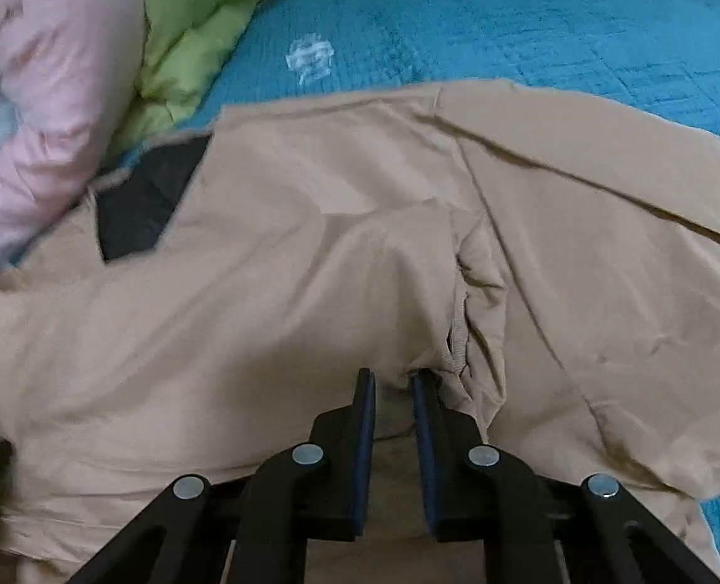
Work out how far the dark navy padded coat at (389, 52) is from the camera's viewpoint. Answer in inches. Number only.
no dark navy padded coat visible

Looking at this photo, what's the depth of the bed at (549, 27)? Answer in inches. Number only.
8.7

